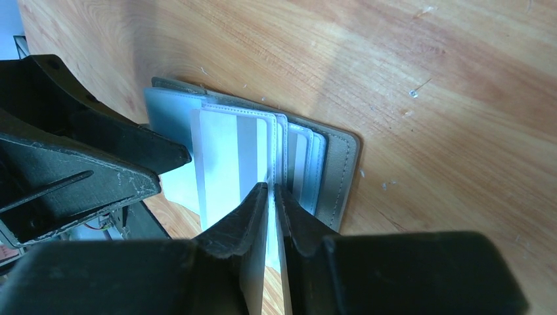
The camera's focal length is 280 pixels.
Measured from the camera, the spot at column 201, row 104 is 169 millimetres away.
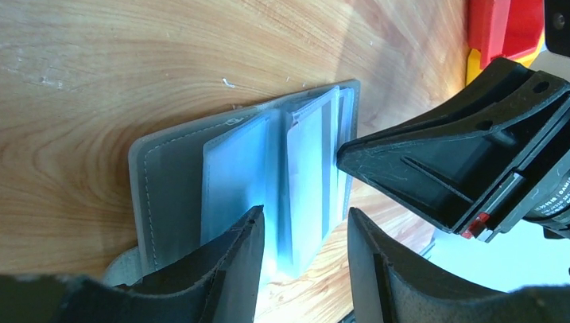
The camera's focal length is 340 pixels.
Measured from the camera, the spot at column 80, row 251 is 108 millimetres away.
